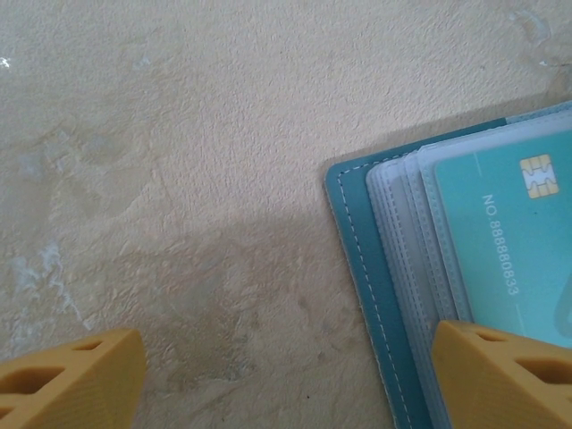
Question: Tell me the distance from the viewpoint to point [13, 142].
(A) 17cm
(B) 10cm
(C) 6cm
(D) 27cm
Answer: (B)

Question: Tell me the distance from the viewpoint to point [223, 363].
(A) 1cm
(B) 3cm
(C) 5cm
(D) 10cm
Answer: (D)

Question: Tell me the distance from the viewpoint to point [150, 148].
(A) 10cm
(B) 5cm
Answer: (A)

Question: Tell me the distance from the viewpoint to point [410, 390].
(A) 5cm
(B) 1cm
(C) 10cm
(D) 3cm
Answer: (C)

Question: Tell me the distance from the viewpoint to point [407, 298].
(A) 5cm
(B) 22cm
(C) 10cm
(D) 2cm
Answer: (C)

